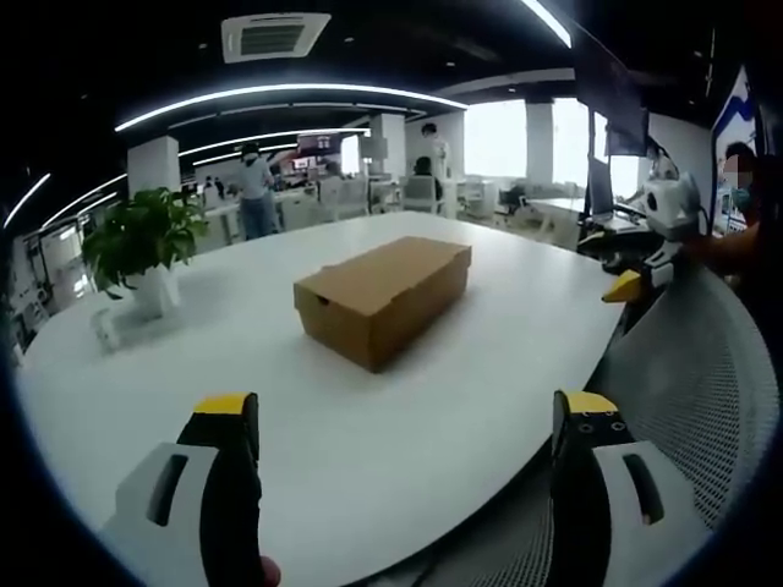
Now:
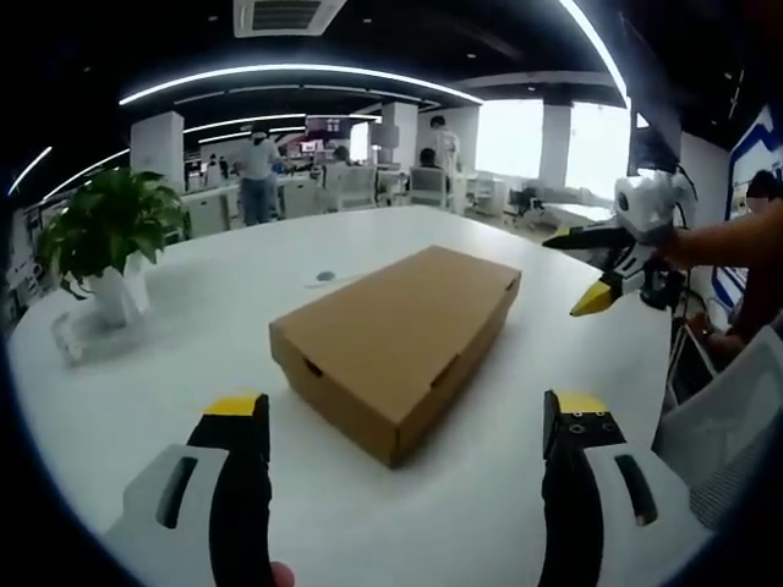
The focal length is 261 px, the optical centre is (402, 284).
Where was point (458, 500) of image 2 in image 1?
[420, 392]
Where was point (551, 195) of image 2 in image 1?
[539, 191]
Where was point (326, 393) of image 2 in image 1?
[330, 317]
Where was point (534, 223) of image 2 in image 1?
[525, 221]
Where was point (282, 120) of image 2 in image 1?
[274, 138]
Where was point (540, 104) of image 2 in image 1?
[522, 104]
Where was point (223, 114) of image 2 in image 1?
[216, 136]
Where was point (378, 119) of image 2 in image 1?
[367, 131]
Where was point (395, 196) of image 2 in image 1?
[388, 205]
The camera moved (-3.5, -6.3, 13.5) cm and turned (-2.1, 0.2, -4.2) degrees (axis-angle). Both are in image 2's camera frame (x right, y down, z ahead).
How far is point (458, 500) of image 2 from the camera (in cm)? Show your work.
In image 1: (420, 392)
Lens distortion: too large to triangulate
Depth by eye: about 15.7 cm
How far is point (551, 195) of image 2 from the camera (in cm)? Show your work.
In image 1: (539, 191)
Lens distortion: too large to triangulate
Depth by eye: about 396.3 cm
